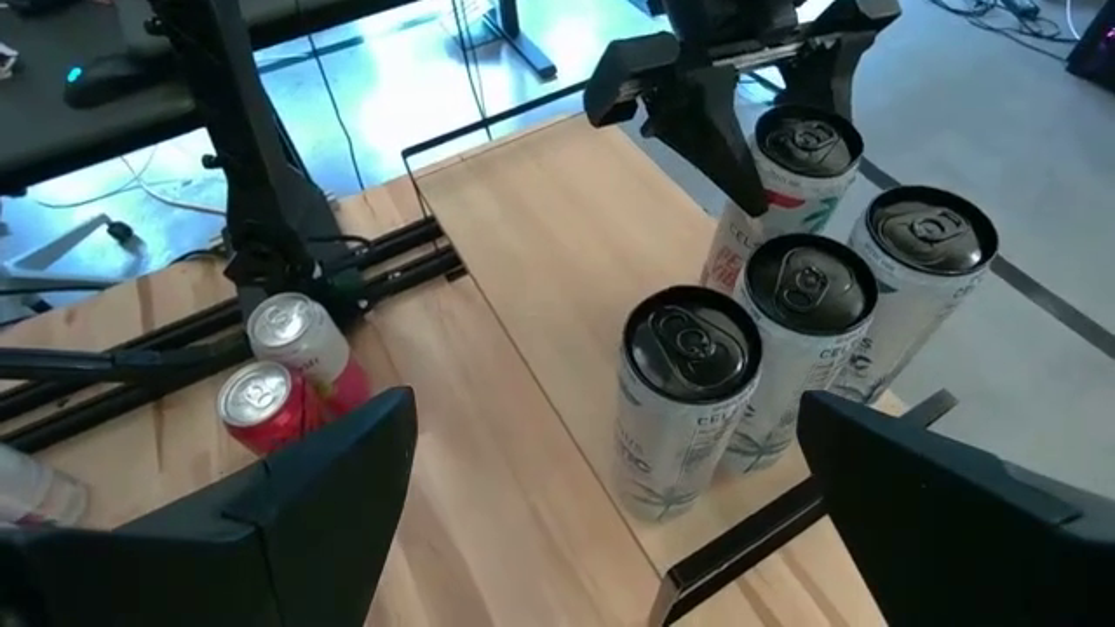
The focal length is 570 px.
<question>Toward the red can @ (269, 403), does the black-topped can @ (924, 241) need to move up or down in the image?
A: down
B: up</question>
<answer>A</answer>
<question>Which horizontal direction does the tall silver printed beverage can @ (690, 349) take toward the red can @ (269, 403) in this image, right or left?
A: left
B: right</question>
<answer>A</answer>
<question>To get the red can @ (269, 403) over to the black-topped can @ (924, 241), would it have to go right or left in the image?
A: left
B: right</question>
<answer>B</answer>
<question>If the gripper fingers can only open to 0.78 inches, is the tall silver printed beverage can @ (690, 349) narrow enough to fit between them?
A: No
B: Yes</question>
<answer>A</answer>
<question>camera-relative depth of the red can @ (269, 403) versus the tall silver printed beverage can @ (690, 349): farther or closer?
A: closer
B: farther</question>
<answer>B</answer>
